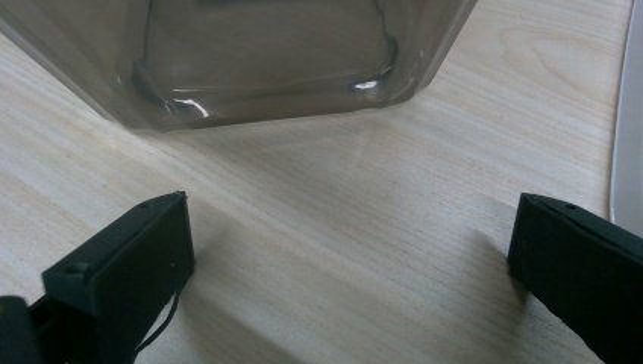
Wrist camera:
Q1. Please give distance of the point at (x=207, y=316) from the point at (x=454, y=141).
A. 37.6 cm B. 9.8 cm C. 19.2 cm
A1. B

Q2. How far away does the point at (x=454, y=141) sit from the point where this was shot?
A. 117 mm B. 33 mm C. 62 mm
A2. A

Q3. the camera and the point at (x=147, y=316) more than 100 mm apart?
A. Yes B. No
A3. B

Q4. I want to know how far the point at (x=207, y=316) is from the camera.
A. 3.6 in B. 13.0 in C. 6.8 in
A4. A

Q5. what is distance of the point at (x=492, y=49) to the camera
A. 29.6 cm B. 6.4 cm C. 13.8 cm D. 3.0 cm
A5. C

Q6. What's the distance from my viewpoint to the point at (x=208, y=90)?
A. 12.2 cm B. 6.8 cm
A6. A

